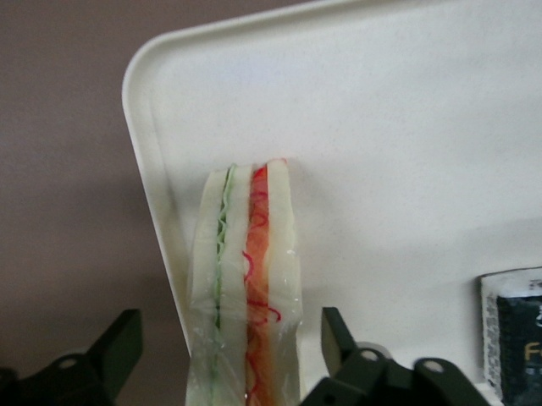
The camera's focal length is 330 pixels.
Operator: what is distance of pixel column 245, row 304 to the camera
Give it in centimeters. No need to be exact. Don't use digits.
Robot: fourteen centimetres
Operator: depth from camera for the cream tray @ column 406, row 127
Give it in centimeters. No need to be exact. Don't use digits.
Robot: nineteen centimetres
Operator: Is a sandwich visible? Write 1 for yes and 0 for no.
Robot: 1
